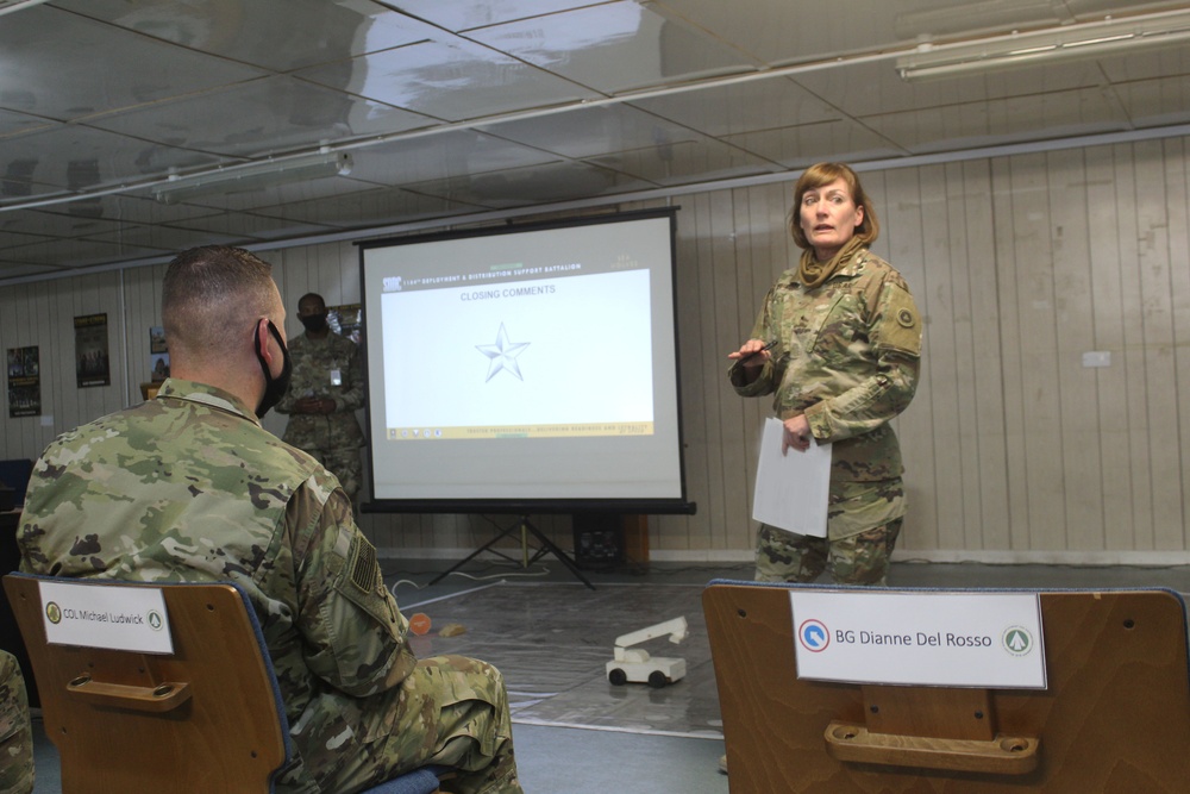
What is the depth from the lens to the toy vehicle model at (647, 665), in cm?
362.5
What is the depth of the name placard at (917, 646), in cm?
94.6
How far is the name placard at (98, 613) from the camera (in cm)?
134.7
